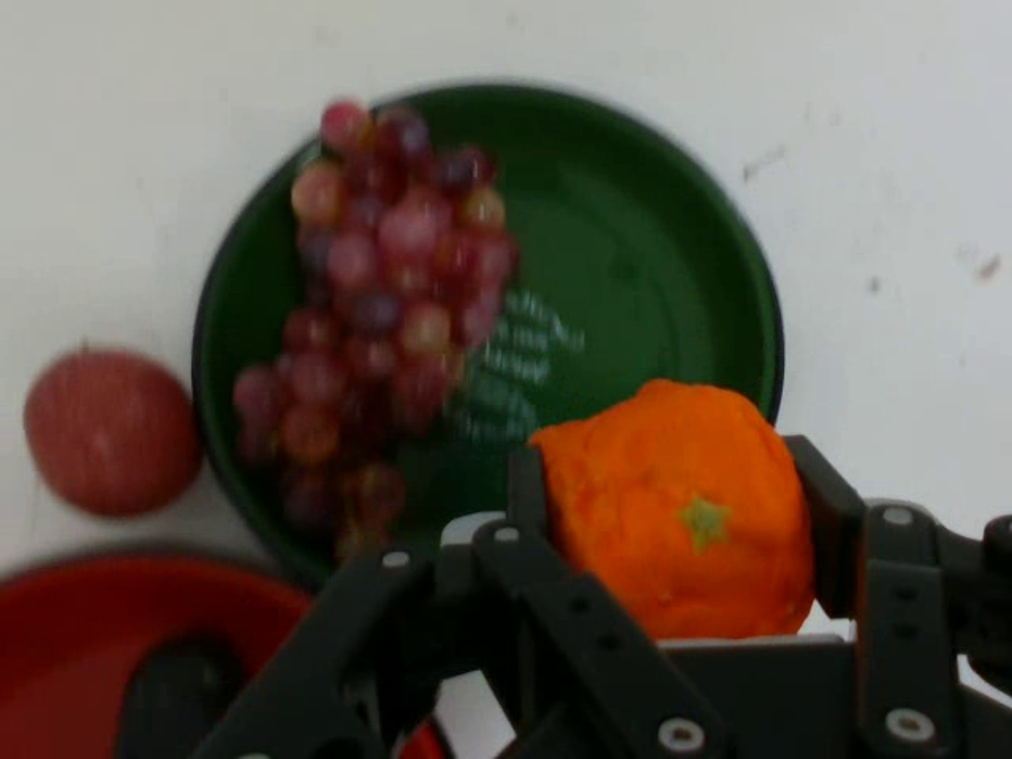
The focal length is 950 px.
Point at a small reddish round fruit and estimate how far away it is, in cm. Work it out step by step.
Position in the image: (111, 430)
Endpoints: (91, 350), (132, 514)
Size in the image = √((132 − 91)² + (514 − 350)²) = 169 px
True size ≈ 5.8 cm
Distance = focal length × true size ÷ size in the image = 950 × 5.8 ÷ 169 = 32.6 cm
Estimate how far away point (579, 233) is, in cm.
37.2
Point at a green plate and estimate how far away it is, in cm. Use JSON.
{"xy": [644, 283], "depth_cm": 36.5}
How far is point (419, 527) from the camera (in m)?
0.342
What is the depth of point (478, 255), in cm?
33.9
